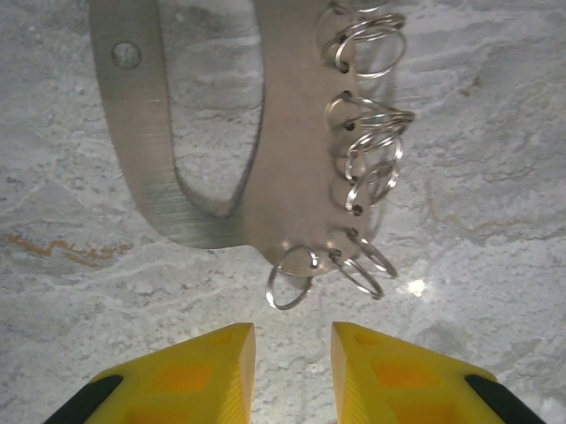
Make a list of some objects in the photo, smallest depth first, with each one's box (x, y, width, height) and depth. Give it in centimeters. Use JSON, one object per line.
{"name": "metal plate with rings", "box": [89, 0, 280, 263], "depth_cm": 12.0}
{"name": "silver metal ring", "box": [266, 245, 54, 65], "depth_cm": 12.4}
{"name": "silver metal ring", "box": [334, 26, 73, 54], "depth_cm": 12.5}
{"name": "silver metal ring", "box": [344, 131, 60, 53], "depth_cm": 12.8}
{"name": "silver metal ring", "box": [337, 14, 69, 28], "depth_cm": 12.8}
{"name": "silver metal ring", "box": [342, 95, 74, 39], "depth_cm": 12.8}
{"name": "silver metal ring", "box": [344, 161, 55, 51], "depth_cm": 12.9}
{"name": "silver metal ring", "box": [347, 228, 51, 49], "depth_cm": 13.0}
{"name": "silver metal ring", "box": [329, 249, 56, 51], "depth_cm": 13.2}

